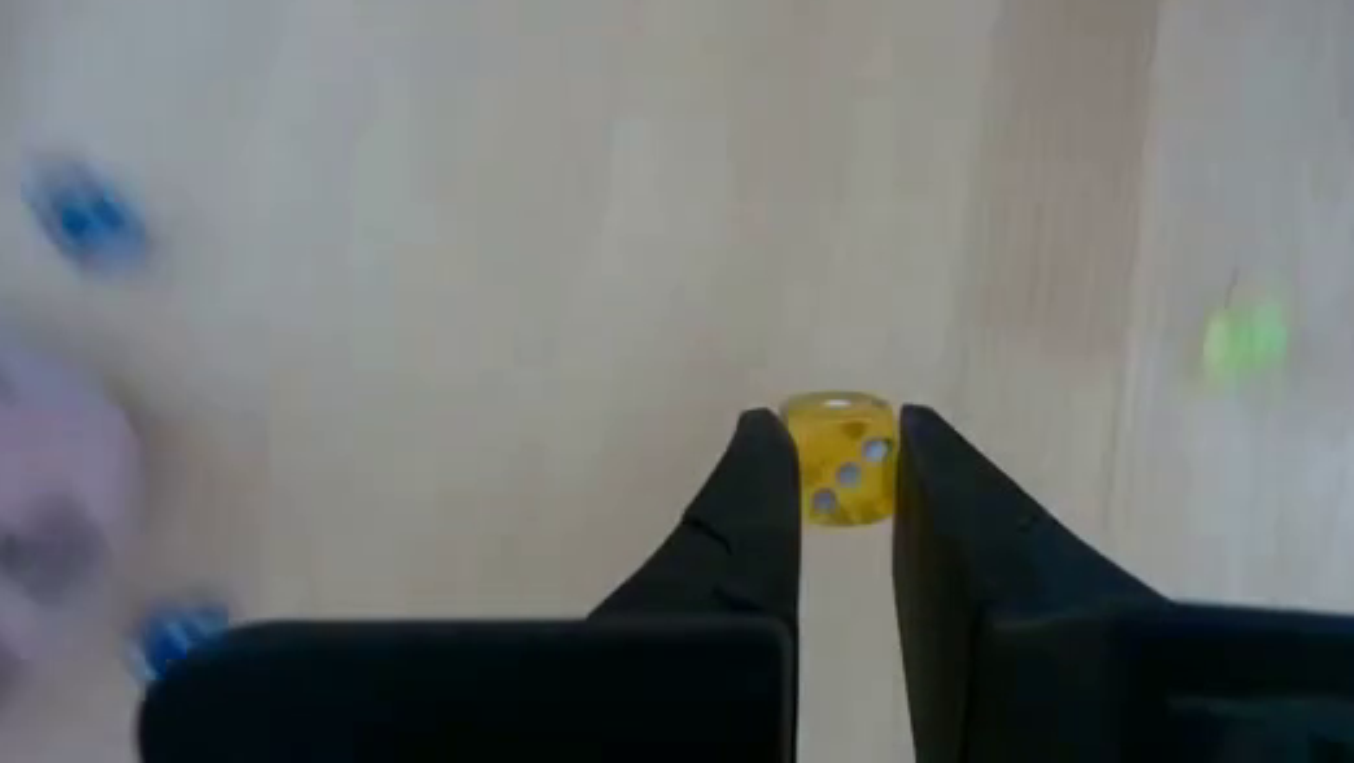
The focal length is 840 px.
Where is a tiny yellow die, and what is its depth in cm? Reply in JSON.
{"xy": [841, 460], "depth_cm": 9.5}
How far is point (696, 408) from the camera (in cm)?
21.6
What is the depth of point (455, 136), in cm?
21.9
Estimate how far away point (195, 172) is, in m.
0.207
